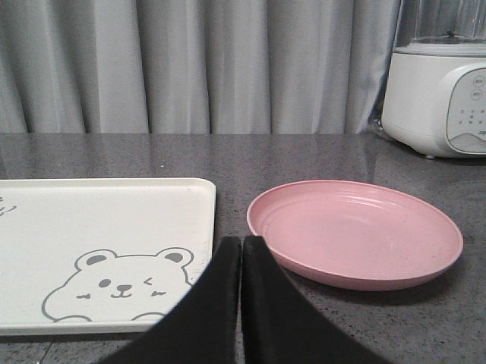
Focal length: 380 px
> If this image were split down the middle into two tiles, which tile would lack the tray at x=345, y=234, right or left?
Left.
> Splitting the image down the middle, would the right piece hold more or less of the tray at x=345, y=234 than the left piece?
More.
